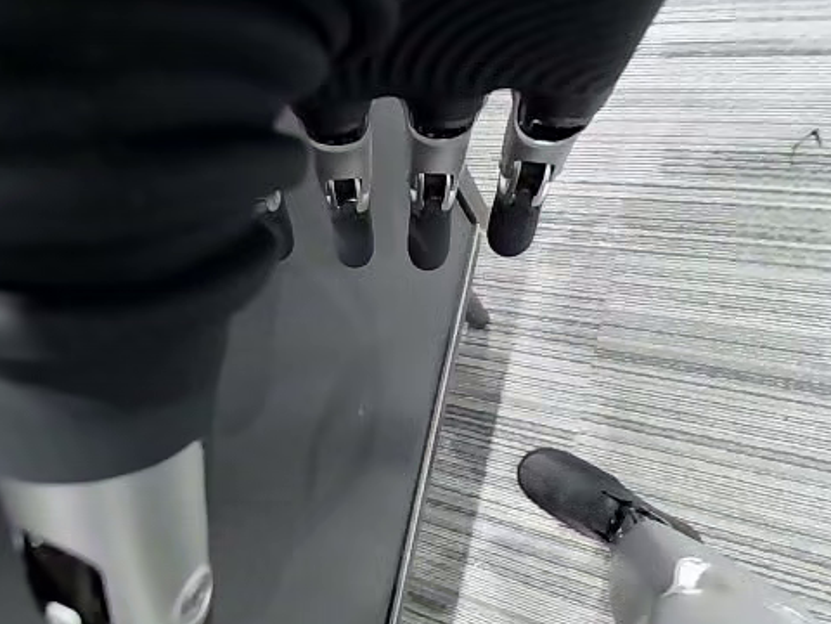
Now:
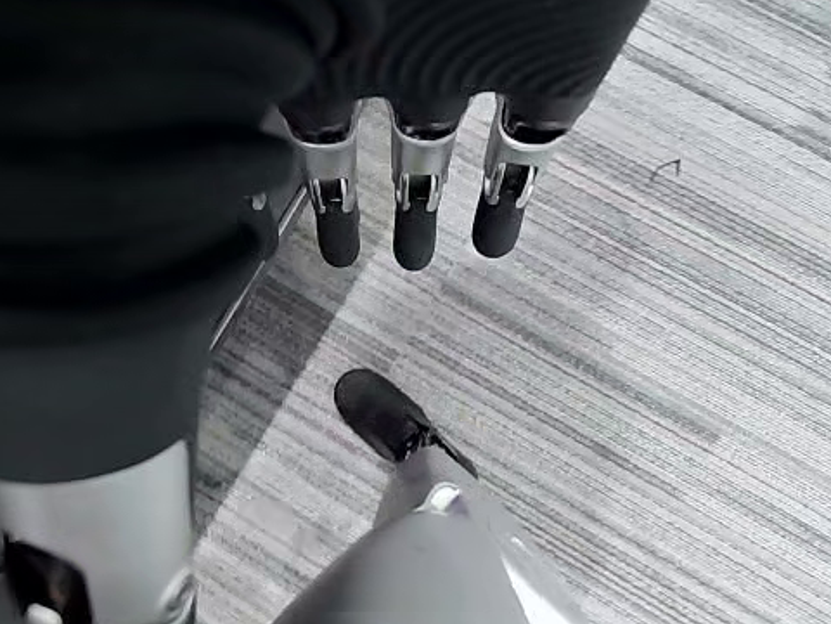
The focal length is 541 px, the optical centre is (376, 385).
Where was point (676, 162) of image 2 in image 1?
[813, 133]
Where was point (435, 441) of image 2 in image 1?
[642, 514]
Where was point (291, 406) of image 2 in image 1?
[486, 514]
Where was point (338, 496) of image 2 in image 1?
[565, 594]
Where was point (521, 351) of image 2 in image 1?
[713, 390]
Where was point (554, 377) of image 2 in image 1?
[764, 406]
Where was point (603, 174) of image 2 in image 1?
[732, 178]
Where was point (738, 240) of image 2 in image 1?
out of view
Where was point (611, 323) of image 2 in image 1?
[810, 328]
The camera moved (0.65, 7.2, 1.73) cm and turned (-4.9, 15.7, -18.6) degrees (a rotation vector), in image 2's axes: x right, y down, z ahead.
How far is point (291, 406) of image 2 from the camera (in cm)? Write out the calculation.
Same point in image 1: (486, 514)
Lens distortion: small
Without the rotation = (486, 514) rotated by (4.9, -15.7, 18.6) degrees = (300, 469)
Parallax in y = 469 - 406 = 63 px
Pixels from centre = 469 - 385 = 84 px
Depth = (focal length * move down - pixels from centre * move ahead) / parallax = (541 * 7.2 - 84 * 1.73) / 63 = (3895.2 - 145.32) / 63 = 3749.88 / 63 = 59.5 cm
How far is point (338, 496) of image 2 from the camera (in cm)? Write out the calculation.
Same point in image 1: (565, 594)
Lens distortion: small
Without the rotation = (565, 594) rotated by (4.9, -15.7, 18.6) degrees = (346, 559)
Parallax in y = 559 - 496 = 63 px
Pixels from centre = 559 - 385 = 174 px
Depth = (focal length * move down - pixels from centre * move ahead) / parallax = (541 * 7.2 - 174 * 1.73) / 63 = (3895.2 - 301.02) / 63 = 3594.18 / 63 = 57.1 cm
